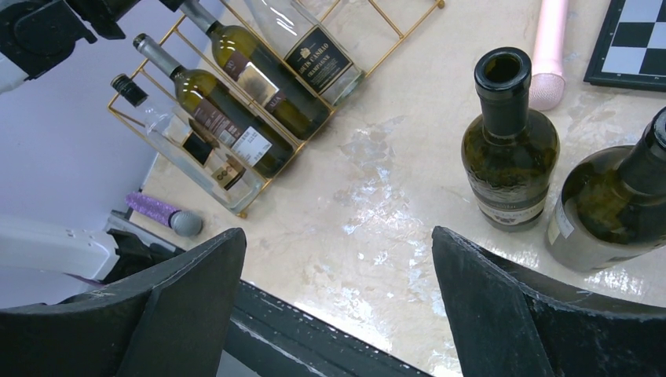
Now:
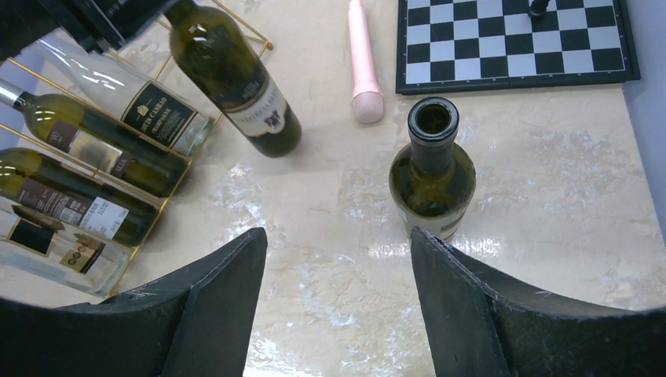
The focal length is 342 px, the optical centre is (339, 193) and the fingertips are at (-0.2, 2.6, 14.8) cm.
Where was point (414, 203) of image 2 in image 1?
[591, 220]
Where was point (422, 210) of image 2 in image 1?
[599, 231]
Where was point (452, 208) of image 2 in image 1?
[647, 242]
